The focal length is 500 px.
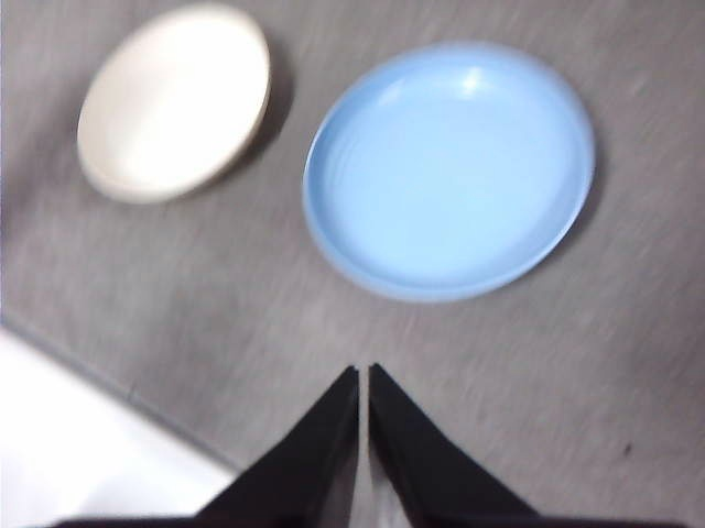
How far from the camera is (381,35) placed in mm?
430

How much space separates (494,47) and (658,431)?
0.296 meters

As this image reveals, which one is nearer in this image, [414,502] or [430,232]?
[414,502]

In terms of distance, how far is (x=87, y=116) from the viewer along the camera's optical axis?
1.563ft

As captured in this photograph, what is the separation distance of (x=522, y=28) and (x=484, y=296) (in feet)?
0.724

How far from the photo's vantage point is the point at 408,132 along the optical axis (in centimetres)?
38.5

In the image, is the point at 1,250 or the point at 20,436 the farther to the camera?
the point at 1,250

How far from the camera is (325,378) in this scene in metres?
0.348

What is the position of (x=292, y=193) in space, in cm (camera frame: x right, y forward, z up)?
(-5.6, 40.5, 5.7)

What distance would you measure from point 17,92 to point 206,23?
10.14 inches

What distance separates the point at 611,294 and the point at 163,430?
0.326 m

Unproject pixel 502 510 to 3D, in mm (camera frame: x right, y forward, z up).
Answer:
(19, 67, -33)

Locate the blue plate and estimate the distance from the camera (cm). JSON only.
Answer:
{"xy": [451, 169], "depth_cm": 36.6}

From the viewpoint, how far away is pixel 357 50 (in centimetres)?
43.2

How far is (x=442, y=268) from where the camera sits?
0.343 metres

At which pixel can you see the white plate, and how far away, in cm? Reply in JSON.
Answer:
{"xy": [174, 101], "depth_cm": 47.0}

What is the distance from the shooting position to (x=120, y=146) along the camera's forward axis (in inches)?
18.41

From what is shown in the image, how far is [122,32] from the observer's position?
53.8 cm
